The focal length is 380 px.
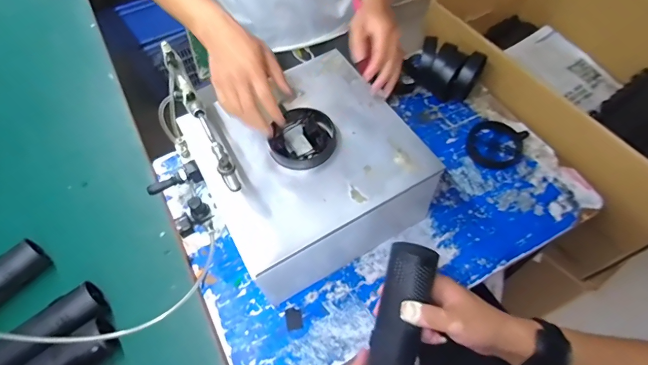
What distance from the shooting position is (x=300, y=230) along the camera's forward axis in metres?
0.51

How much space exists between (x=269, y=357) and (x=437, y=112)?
56.3 centimetres

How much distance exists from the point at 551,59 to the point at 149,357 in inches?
44.55

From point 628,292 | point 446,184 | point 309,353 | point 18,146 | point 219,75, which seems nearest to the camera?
point 219,75

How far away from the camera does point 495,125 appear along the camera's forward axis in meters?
0.76

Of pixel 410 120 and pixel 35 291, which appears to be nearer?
pixel 35 291

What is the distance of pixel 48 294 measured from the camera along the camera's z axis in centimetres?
62.4

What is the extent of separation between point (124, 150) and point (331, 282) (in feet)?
1.65

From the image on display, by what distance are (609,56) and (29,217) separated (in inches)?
58.05

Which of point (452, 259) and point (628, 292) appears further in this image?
point (628, 292)

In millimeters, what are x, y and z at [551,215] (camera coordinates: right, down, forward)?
(395, 57, 660)

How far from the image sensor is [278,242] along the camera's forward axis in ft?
1.66

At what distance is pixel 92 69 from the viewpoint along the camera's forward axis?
87.0 cm

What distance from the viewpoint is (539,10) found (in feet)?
3.78

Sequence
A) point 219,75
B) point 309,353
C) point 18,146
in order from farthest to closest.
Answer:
point 18,146 → point 309,353 → point 219,75

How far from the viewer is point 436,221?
2.180ft

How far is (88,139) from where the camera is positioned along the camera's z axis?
78.9 centimetres

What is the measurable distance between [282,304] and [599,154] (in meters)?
0.62

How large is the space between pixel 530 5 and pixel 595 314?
1.08m

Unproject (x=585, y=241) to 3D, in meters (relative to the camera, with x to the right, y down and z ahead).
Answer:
(0.552, 0.124, 0.801)

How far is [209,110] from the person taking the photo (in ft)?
1.96

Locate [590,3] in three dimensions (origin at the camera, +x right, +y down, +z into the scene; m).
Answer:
(0.710, -0.474, 1.012)

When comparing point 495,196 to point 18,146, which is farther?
point 18,146
